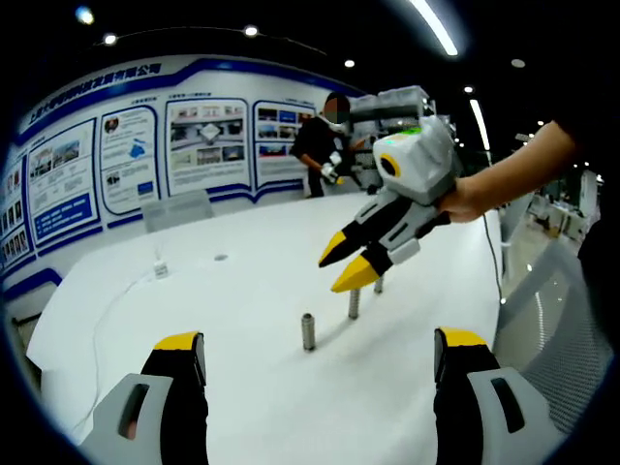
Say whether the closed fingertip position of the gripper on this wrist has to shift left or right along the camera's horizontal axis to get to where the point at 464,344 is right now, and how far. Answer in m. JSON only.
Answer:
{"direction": "right", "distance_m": 0.068}

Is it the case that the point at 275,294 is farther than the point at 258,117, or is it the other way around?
the point at 258,117

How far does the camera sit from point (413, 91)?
1.728 meters

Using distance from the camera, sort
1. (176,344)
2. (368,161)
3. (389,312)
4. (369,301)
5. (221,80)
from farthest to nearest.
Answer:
(368,161) > (221,80) > (369,301) > (389,312) > (176,344)

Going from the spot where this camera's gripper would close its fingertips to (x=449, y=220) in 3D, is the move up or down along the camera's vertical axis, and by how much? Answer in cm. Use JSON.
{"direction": "up", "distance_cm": 7.9}

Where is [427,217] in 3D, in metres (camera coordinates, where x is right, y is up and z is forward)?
(0.108, 0.019, 0.177)

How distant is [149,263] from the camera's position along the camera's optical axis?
473 millimetres

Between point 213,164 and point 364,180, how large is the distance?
176.7 cm

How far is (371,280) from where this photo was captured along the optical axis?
0.655 ft

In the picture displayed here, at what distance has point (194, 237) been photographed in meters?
0.692

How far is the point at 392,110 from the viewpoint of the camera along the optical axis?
2159 mm

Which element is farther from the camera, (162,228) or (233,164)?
(233,164)

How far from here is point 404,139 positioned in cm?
16.3

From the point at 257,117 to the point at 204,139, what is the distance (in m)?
0.686

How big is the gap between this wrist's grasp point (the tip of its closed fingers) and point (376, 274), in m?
0.103

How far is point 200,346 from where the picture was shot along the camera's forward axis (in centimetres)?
8.5

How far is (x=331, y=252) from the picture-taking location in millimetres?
230

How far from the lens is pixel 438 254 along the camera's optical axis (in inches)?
19.20

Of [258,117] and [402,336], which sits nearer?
[402,336]

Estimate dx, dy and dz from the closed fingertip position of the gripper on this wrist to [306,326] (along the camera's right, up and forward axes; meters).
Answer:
(-0.014, -0.046, 0.109)

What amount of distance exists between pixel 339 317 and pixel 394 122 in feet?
12.253

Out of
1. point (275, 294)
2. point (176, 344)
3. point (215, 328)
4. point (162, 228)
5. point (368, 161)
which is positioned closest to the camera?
point (176, 344)

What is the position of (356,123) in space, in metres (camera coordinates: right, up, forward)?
(0.685, 1.891, 2.998)

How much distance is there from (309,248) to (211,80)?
2.313 m

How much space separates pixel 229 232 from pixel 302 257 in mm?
383

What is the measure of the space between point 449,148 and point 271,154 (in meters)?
2.473

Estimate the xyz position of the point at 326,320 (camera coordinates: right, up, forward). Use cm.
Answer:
(1.7, -12.6, 29.5)
